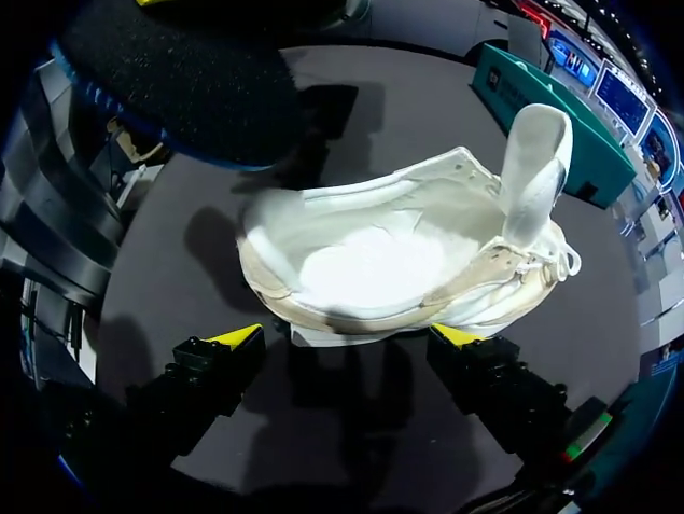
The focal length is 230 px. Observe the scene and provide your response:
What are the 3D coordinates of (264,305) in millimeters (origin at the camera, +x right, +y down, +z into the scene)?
(-68, 43, 189)

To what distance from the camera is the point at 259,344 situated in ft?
0.335

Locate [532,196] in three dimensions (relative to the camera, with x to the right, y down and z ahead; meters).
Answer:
(0.072, -0.022, 0.061)

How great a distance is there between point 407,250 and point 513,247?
8.9cm

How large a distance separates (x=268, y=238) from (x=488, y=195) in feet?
0.438

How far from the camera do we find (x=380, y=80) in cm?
37.4

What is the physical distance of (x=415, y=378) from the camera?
0.525 ft

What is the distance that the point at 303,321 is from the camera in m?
0.116

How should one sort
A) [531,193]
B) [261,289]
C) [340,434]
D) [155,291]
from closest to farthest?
[531,193] < [261,289] < [340,434] < [155,291]

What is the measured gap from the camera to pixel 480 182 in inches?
4.56

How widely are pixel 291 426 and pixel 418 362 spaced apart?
117mm

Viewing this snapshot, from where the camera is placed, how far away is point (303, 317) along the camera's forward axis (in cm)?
10.9

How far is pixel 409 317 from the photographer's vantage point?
102 mm

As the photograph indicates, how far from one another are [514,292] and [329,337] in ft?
0.464

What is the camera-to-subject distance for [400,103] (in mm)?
324

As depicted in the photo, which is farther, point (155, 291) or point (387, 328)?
point (155, 291)

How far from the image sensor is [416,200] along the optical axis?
0.141 metres

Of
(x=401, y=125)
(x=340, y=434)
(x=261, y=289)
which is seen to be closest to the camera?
(x=261, y=289)

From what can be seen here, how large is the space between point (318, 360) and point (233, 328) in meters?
0.080

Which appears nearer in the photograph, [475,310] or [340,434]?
[475,310]

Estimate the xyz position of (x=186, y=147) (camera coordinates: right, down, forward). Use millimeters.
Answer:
(-36, -25, 39)

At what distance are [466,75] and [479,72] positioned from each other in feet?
0.430

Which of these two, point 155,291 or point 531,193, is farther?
point 155,291
